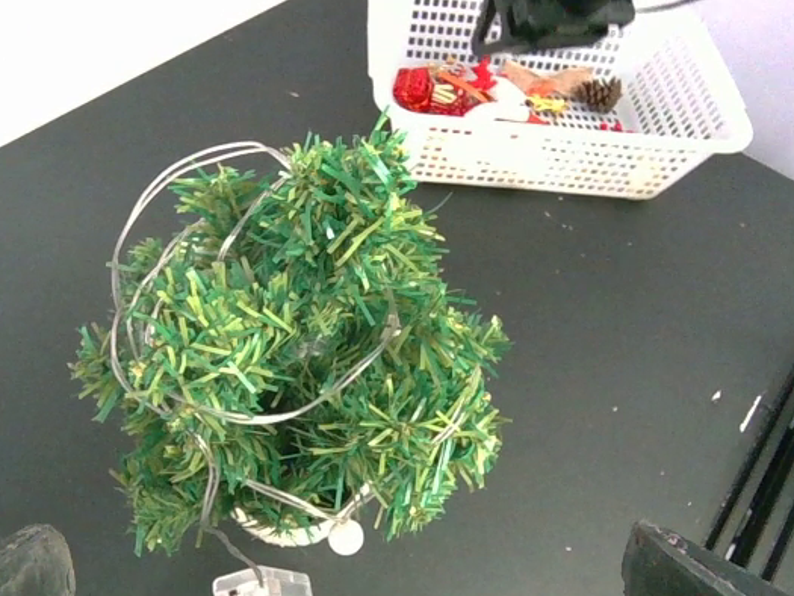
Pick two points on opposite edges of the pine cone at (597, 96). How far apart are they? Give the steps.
Physical size ≈ 4.9 cm
Edges: (577, 98), (622, 95)
Size in the image = √((622 − 577)² + (98 − 95)²) = 45 px
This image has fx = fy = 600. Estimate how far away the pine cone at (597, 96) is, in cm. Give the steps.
Depth = focal length × physical size ÷ size in the image = 600 × 4.9 ÷ 45 = 65.3 cm
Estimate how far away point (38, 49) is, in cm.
55.9
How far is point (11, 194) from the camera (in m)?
0.557
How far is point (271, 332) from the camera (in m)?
0.215
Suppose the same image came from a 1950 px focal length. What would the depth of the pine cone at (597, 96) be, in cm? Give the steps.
Depth = focal length × physical size ÷ size in the image = 1950 × 4.9 ÷ 45 = 212.3 cm
